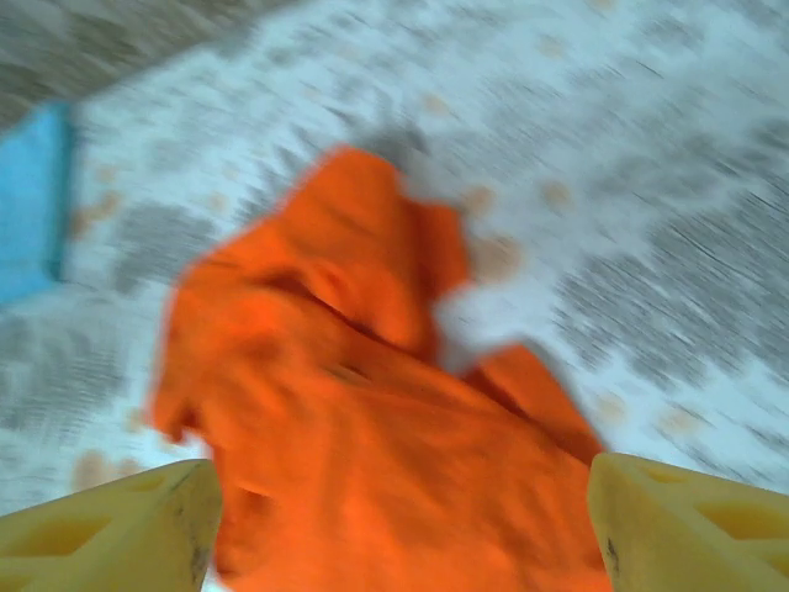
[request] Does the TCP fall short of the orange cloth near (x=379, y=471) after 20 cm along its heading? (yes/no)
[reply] no
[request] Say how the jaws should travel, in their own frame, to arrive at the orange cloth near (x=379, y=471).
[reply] It's 1 cm to the left, 9 cm down and 9 cm forward in the gripper's frame.
